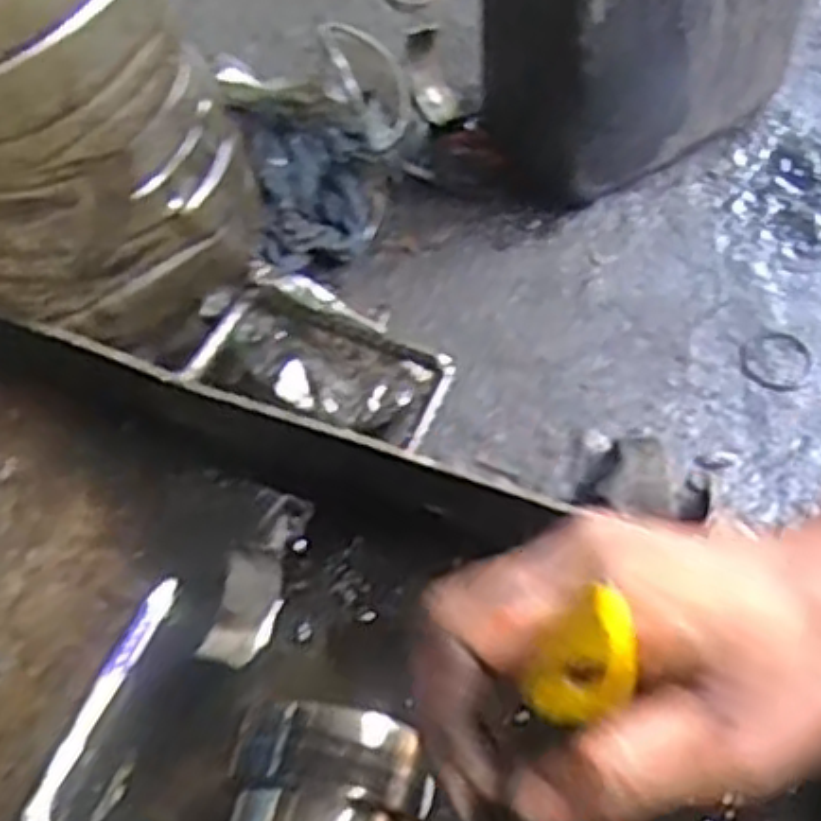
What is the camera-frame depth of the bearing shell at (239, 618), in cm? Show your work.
Edges: (265, 553), (225, 668)
Actual size across the line of sight ≈ 5.7 cm
Size in pixels = sqrt((265 - 225)^2 + (668 - 553)^2) = 122 px
Focal length ≈ 1110 px
Distance from the camera = focal length * actual size / size in pixels = 1110 * 5.7 / 122 = 51.9 cm
